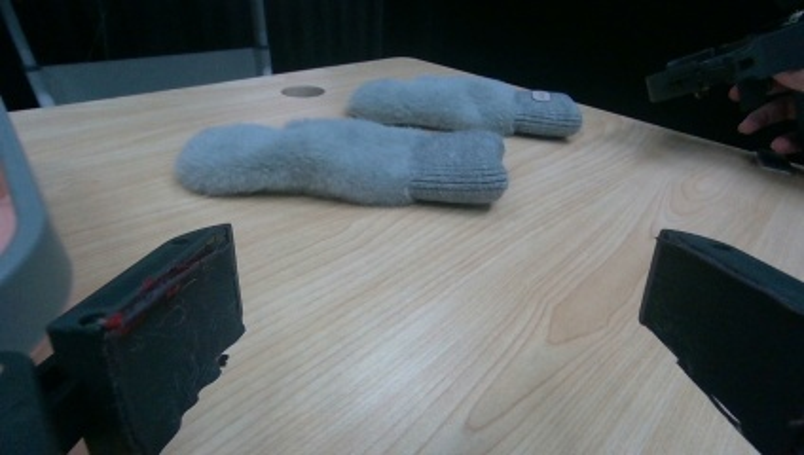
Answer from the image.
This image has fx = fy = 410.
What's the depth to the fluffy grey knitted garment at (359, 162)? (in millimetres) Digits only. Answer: 264
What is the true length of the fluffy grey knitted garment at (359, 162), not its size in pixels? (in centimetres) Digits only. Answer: 21.1
